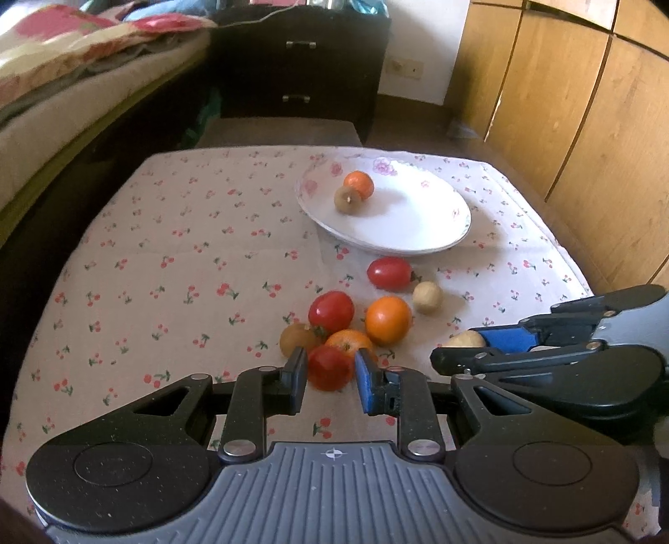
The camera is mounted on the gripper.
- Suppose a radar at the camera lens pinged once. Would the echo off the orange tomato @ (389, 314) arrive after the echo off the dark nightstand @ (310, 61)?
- No
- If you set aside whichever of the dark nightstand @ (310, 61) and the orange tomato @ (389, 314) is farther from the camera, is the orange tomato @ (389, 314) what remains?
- Yes
